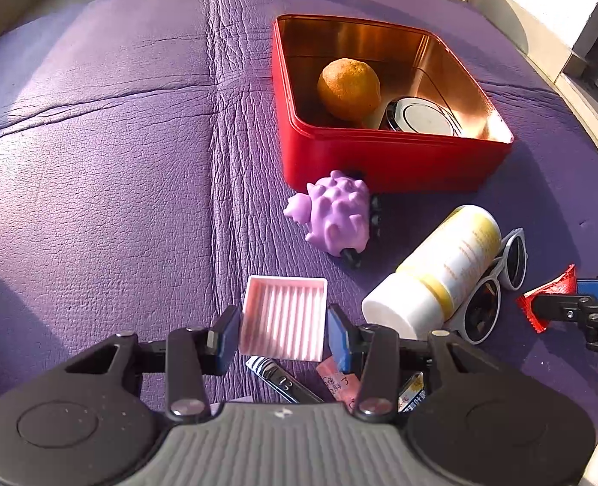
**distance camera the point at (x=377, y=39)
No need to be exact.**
Around 12 in.

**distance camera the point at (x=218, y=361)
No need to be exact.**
Around 4 in.

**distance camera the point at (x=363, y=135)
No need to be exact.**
Around 8 in.

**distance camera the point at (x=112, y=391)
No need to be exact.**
Around 2 in.

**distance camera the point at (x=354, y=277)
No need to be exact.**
Around 8 in.

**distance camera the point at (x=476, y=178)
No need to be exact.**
Around 10 in.

